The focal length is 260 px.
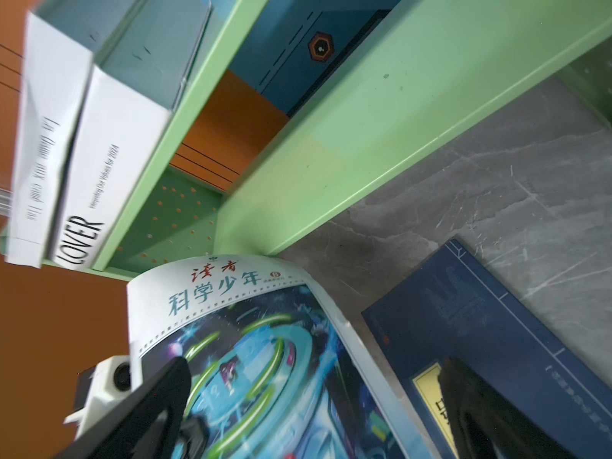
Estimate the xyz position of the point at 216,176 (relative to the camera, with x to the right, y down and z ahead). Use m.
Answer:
(-0.228, -0.128, 0.665)

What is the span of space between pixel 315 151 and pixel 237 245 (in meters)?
0.18

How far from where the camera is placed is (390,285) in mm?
323

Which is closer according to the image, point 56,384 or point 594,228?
point 594,228

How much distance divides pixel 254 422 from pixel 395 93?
0.27m

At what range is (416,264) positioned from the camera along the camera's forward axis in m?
0.31

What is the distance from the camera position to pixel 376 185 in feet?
0.75

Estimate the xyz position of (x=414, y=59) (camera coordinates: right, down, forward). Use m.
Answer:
(0.101, -0.150, 0.234)

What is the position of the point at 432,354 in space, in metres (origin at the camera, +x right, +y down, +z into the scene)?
(0.125, 0.116, 0.254)

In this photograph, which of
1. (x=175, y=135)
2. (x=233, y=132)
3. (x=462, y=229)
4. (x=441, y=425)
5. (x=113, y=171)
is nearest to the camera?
(x=175, y=135)

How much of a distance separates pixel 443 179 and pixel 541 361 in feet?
0.63

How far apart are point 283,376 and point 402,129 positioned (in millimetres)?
208

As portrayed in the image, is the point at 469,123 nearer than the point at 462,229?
Yes

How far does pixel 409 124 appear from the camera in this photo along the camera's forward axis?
215 mm

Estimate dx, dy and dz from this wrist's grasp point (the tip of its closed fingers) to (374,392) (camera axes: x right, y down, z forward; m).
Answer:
(0.047, 0.060, 0.089)

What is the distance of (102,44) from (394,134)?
0.21 metres

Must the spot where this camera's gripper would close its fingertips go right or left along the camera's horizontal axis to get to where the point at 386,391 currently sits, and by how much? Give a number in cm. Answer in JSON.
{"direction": "right", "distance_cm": 5.6}

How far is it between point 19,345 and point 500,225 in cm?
90.1

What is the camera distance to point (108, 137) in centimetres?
17.2

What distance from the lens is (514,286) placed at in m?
0.23

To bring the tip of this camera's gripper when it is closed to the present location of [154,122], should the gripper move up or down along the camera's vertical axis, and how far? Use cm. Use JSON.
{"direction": "up", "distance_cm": 11.1}

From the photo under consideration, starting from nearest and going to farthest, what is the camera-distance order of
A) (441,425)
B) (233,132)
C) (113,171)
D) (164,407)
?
(164,407) < (113,171) < (441,425) < (233,132)

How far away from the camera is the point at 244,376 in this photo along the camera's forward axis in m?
0.19

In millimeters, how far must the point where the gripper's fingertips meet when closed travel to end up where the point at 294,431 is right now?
101

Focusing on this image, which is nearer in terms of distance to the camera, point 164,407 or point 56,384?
point 164,407

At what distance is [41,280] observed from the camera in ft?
2.11

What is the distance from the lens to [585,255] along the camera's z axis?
201 millimetres
